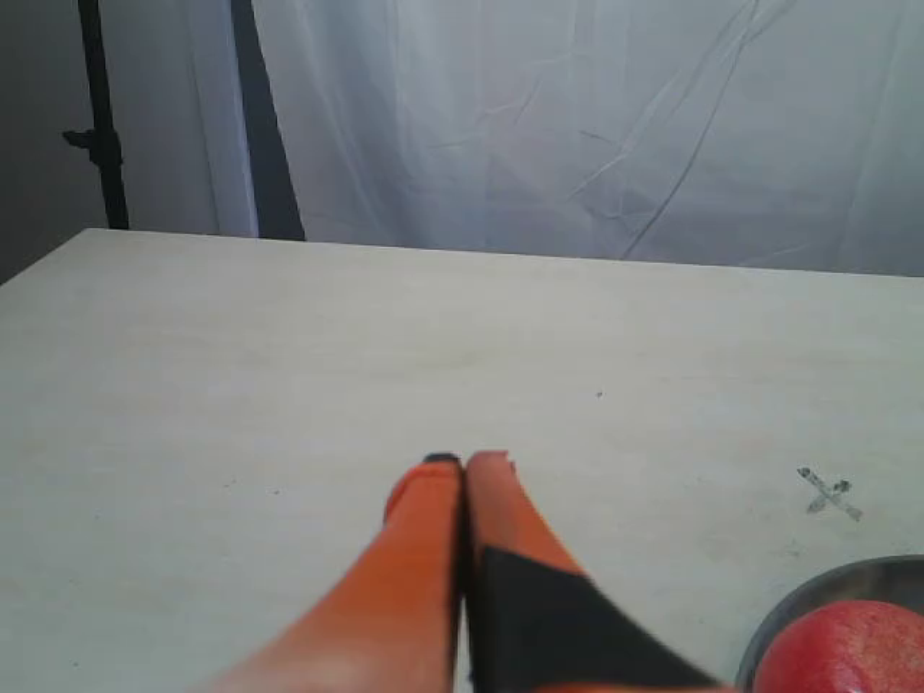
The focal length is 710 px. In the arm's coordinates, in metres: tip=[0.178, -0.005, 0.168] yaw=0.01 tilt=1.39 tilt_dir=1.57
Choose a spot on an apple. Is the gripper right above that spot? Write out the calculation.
Apple: at (845, 654)
Going straight down, the gripper lands: below the picture
Gap right in the picture: about 0.147 m
Gap up in the picture: about 0.074 m
Picture right, in the arm's axes = (cos(yaw), sin(yaw)) = (cos(0.01), sin(0.01)) = (1.000, 0.010)
Picture up, in the arm's axes = (-sin(yaw), cos(yaw)) = (-0.010, 1.000)
Move = gap right * picture right + gap up * picture up = 0.147 * (1.000, 0.010) + 0.074 * (-0.010, 1.000) = (0.146, 0.075) m
New position = tip + move = (0.178, -0.005) + (0.146, 0.075) = (0.324, 0.070) m
Distance to move = sqrt(0.146^2 + 0.075^2) = 0.164 m
Lined up (within 0.02 m)? 0.164 >= 0.02, so no
